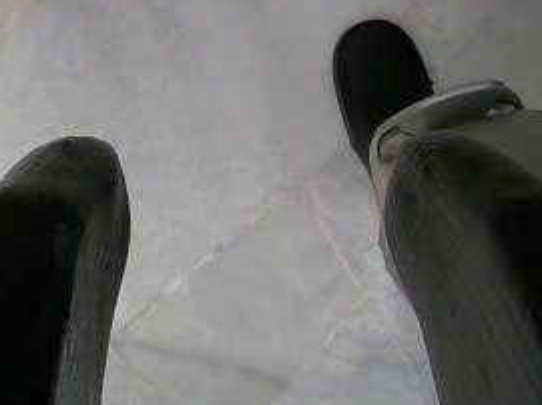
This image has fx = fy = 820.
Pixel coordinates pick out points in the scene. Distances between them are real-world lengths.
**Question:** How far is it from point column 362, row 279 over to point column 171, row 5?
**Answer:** 27.2 centimetres

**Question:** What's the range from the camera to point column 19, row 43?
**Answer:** 65.4 centimetres

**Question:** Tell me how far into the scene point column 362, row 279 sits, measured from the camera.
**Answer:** 68.8 centimetres

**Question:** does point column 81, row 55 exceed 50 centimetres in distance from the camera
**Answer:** Yes

